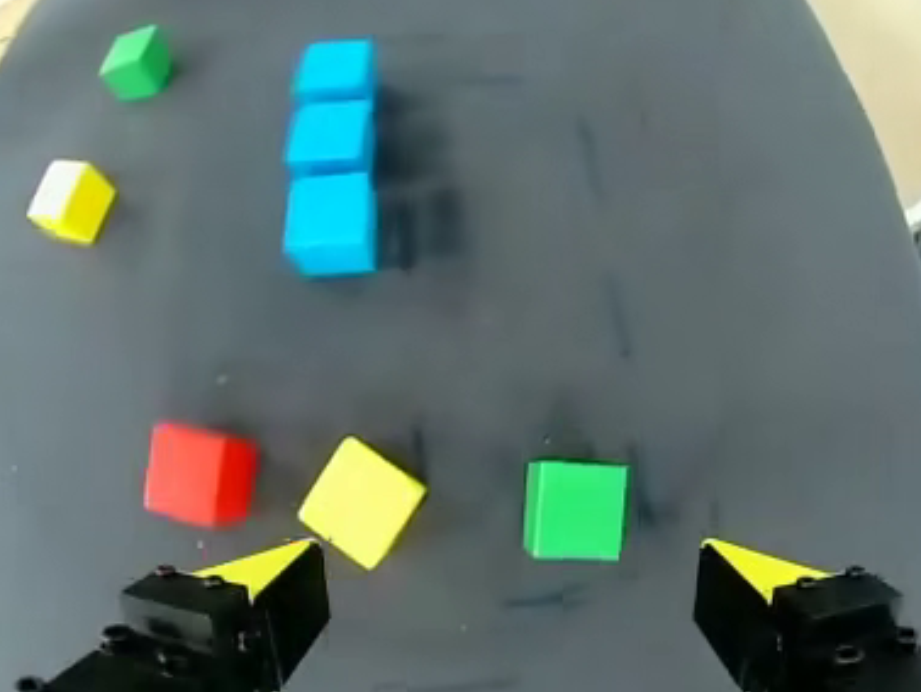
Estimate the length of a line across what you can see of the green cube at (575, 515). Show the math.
Physical span ≈ 3.3 cm
Edges: (572, 562), (579, 462)
Apparent span = √((579 - 572)² + (562 - 462)²) = 100 px
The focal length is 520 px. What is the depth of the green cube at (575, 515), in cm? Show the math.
Distance from the camera = focal length × physical span / apparent span = 520 × 3.3 / 100 = 17.2 cm
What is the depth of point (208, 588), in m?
0.07
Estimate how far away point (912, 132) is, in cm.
134.5
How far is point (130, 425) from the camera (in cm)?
17.0
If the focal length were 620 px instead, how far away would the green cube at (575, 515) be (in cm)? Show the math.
Distance from the camera = focal length × physical span / apparent span = 620 × 3.3 / 100 = 20.5 cm
